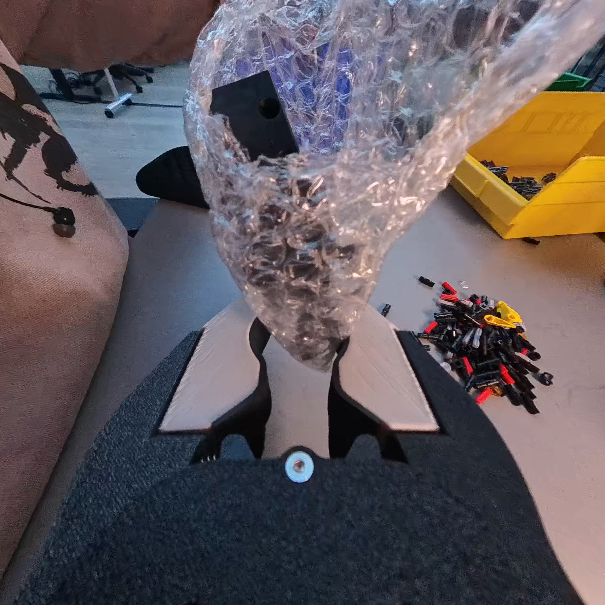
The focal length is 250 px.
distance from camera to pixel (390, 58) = 63 mm.
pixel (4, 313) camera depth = 152 mm.
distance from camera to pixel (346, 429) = 75 mm.
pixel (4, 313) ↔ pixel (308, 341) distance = 191 mm.
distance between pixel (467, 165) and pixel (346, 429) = 400 mm.
